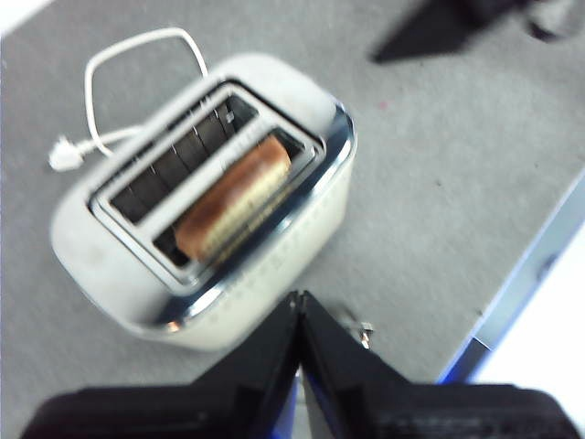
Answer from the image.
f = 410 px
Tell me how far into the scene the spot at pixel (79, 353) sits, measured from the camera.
around 46.8 centimetres
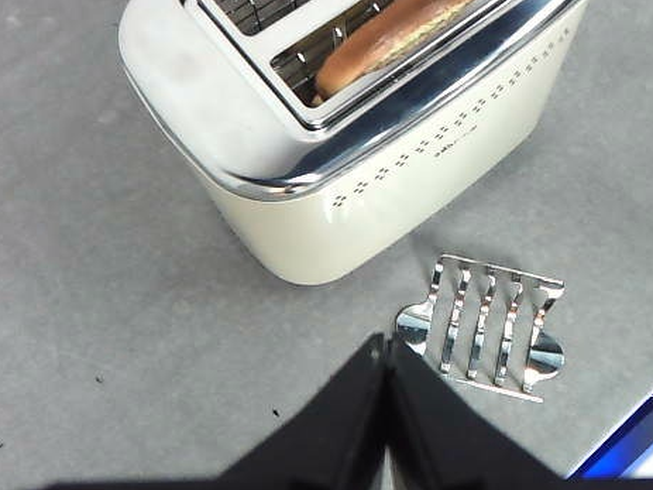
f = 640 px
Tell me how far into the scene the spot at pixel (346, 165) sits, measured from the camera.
around 29.5 centimetres
